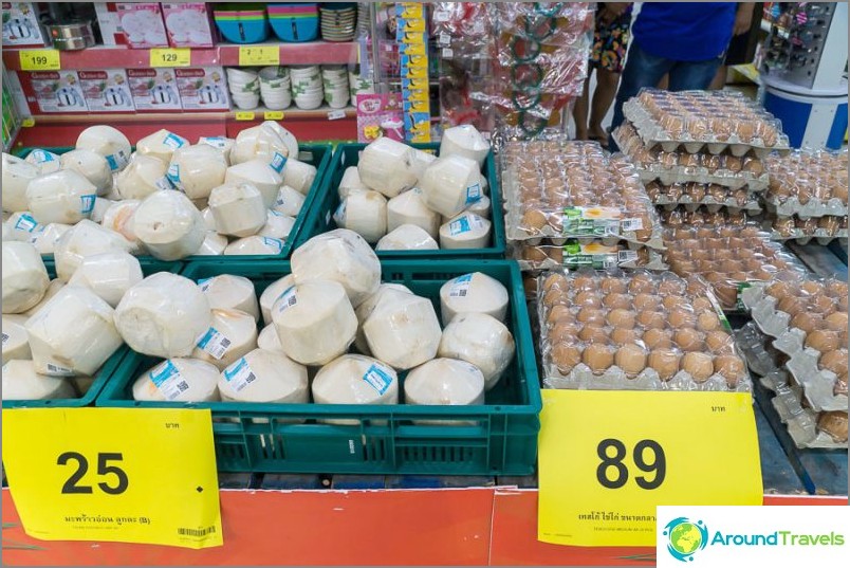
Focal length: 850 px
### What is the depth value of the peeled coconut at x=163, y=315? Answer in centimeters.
Around 114.8 centimeters.

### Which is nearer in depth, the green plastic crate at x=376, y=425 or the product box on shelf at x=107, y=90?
The green plastic crate.

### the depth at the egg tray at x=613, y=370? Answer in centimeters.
Around 117.6 centimeters.

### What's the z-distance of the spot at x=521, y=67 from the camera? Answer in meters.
Around 2.308 meters.

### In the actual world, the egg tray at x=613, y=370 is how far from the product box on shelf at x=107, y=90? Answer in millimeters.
Around 2332 millimeters.

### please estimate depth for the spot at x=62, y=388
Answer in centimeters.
Around 119.6 centimeters.

